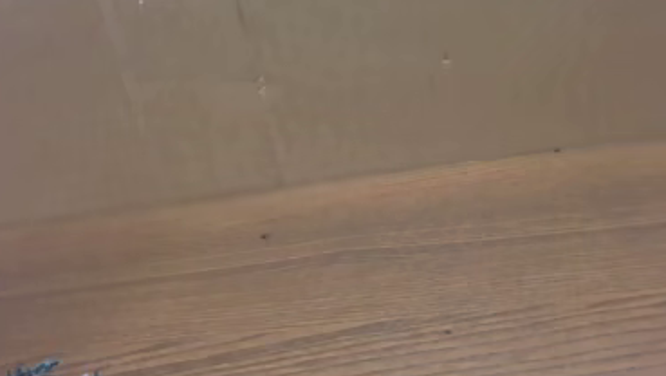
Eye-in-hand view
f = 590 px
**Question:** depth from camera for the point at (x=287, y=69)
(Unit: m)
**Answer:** Looks like 0.604 m.

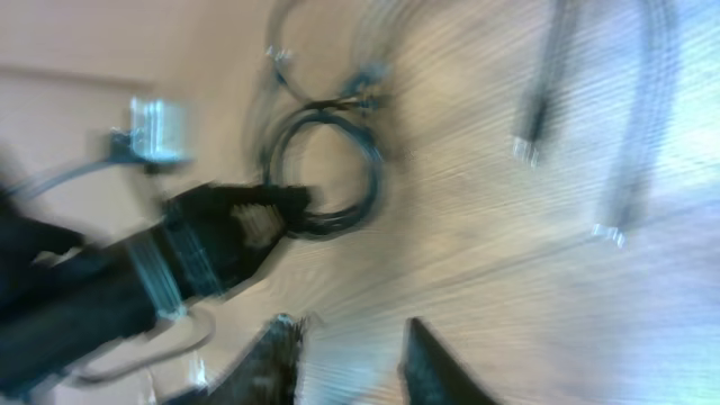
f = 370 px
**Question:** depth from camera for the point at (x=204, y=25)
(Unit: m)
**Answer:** Looks like 0.576 m.

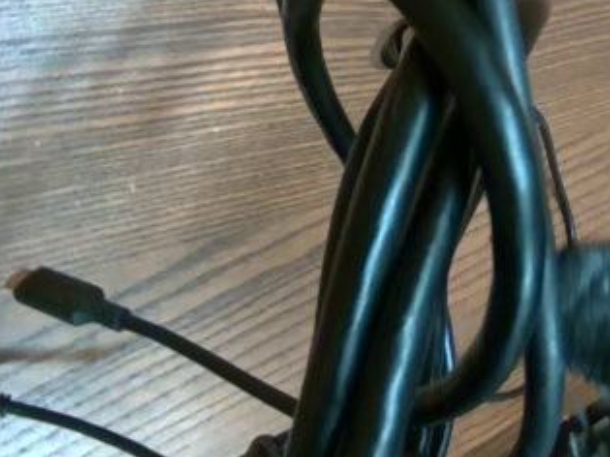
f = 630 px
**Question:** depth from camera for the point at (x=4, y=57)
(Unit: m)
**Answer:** Looks like 0.225 m.

